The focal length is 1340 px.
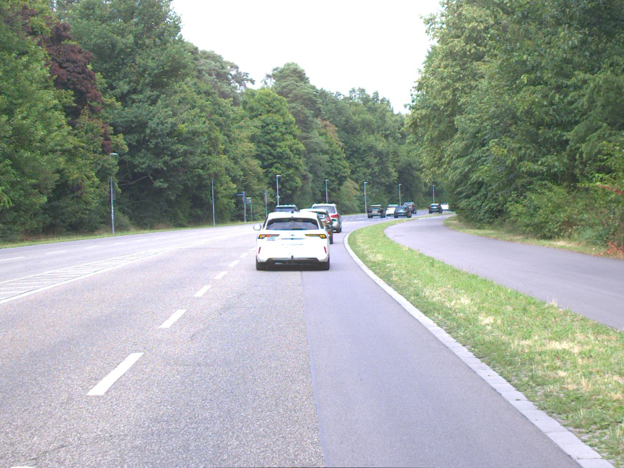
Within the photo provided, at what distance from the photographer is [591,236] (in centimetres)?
4049

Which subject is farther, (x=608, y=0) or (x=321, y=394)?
(x=608, y=0)

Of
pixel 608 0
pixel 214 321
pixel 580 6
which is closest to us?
pixel 214 321

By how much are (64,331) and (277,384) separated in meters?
5.67

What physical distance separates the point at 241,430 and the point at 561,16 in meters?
41.2

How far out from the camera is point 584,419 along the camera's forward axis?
951 cm

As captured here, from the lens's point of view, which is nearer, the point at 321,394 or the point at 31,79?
the point at 321,394

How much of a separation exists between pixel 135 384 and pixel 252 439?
2.90m

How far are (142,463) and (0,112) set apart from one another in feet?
190

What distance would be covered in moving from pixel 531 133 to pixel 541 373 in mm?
36660

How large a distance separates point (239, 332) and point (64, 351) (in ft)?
8.85

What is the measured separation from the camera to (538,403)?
1047 cm

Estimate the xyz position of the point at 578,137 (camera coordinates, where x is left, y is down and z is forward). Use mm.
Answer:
(-9455, -3405, 47348)

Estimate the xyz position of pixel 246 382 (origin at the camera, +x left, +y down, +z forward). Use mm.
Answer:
(556, 1260, 11390)

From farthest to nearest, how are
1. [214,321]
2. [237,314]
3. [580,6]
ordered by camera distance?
1. [580,6]
2. [237,314]
3. [214,321]

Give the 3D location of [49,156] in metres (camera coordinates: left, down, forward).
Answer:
(13.67, -3.98, 69.59)

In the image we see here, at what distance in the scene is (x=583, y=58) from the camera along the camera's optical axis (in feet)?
146

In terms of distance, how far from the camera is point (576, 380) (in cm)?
1139

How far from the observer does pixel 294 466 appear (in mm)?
7814

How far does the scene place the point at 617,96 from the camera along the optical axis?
41.9 metres

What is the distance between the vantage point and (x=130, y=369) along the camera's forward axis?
1234 centimetres

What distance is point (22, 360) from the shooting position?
1324 cm

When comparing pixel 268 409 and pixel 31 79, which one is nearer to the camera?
pixel 268 409
